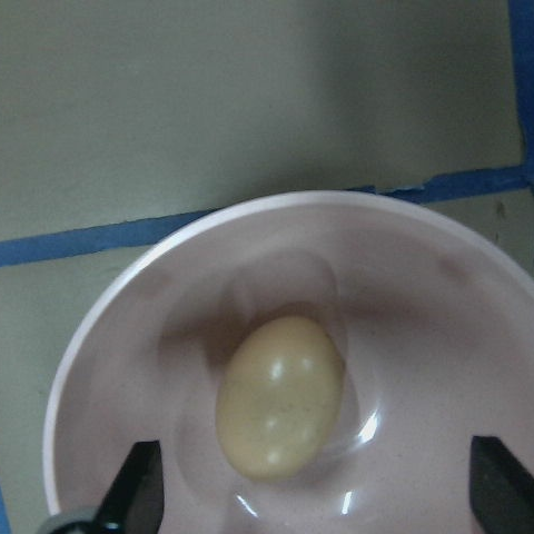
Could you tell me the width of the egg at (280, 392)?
4.2 cm

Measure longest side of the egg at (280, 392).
5.9 cm

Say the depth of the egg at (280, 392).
17.6 cm

